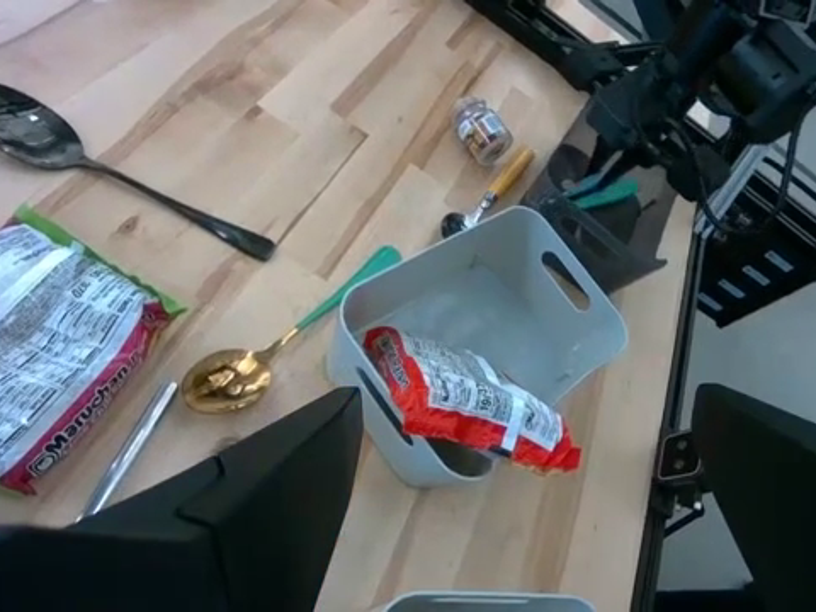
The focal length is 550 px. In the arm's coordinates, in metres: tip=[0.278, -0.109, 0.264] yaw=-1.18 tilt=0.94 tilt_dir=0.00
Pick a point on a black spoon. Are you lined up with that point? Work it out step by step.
Black spoon: pixel (11, 119)
Spot straight below the gripper: (284, 538)
Gap right in the image ≈ -0.204 m
Gap up in the image ≈ 0.229 m
Image right, in the arm's axes = (cos(yaw), sin(yaw)) = (cos(-1.18), sin(-1.18)) = (0.381, -0.925)
Image up, in the arm's axes = (-sin(yaw), cos(yaw)) = (0.925, 0.381)
Move = gap right × image right + gap up × image up = -0.204 × (0.381, -0.925) + 0.229 × (0.925, 0.381) = (0.134, 0.276) m
Goal = tip + move = (0.278, -0.109) + (0.134, 0.276) = (0.412, 0.167) m
Distance to move = √(0.134² + 0.276²) = 0.307 m
Lined up (within 0.02 m)? 0.307 ≥ 0.02, so no
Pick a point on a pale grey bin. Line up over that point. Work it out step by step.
Pale grey bin: pixel (471, 296)
Spot straight below the gripper: (284, 538)
Gap right in the image ≈ 0.122 m
Gap up in the image ≈ 0.195 m
Image right, in the arm's axes = (cos(yaw), sin(yaw)) = (cos(-1.18), sin(-1.18)) = (0.381, -0.925)
Image up, in the arm's axes = (-sin(yaw), cos(yaw)) = (0.925, 0.381)
Move = gap right × image right + gap up × image up = 0.122 × (0.381, -0.925) + 0.195 × (0.925, 0.381) = (0.227, -0.039) m
Goal = tip + move = (0.278, -0.109) + (0.227, -0.039) = (0.505, -0.148) m
Distance to move = √(0.227² + (-0.039)²) = 0.230 m
Lined up already (within 0.02 m)? 0.230 ≥ 0.02, so no
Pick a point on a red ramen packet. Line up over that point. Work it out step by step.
Red ramen packet: pixel (461, 405)
Spot straight below the gripper: (284, 538)
Gap right in the image ≈ 0.066 m
Gap up in the image ≈ 0.061 m
Image right, in the arm's axes = (cos(yaw), sin(yaw)) = (cos(-1.18), sin(-1.18)) = (0.381, -0.925)
Image up, in the arm's axes = (-sin(yaw), cos(yaw)) = (0.925, 0.381)
Move = gap right × image right + gap up × image up = 0.066 × (0.381, -0.925) + 0.061 × (0.925, 0.381) = (0.082, -0.038) m
Goal = tip + move = (0.278, -0.109) + (0.082, -0.038) = (0.360, -0.147) m
Distance to move = √(0.082² + (-0.038)²) = 0.090 m
Lined up already (within 0.02 m)? 0.090 ≥ 0.02, so no
